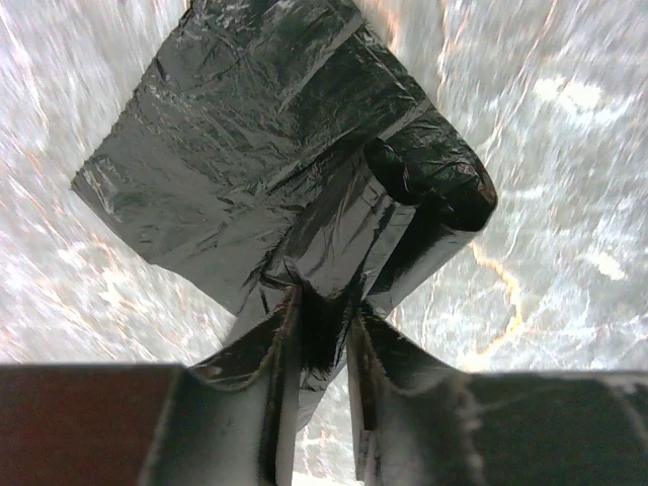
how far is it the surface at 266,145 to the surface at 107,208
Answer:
71 mm
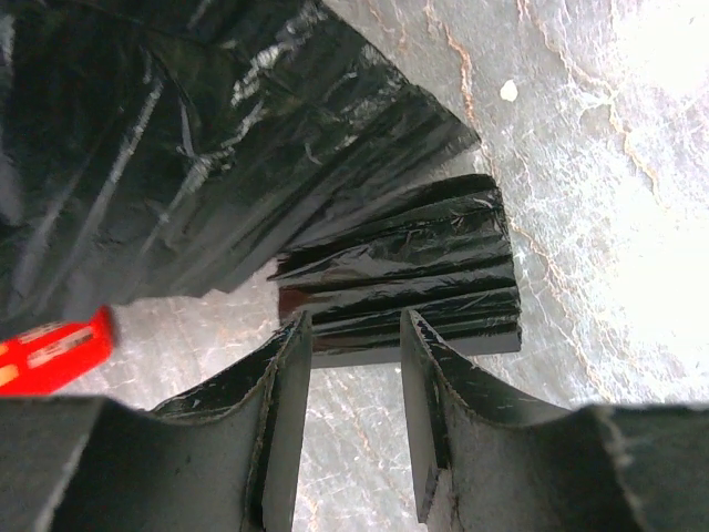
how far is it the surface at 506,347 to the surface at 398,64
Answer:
129 mm
